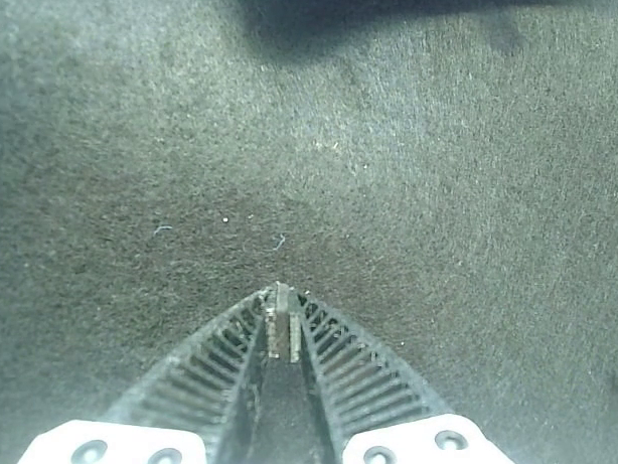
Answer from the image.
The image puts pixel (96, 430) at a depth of 8 cm.
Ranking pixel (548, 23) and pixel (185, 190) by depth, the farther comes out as pixel (548, 23).
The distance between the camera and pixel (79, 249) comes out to 13 cm.
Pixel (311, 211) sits 15 cm from the camera.
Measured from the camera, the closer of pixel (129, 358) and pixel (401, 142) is pixel (129, 358).
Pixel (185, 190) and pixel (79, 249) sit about 3 cm from each other.
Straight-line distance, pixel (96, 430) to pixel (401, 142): 13 cm.
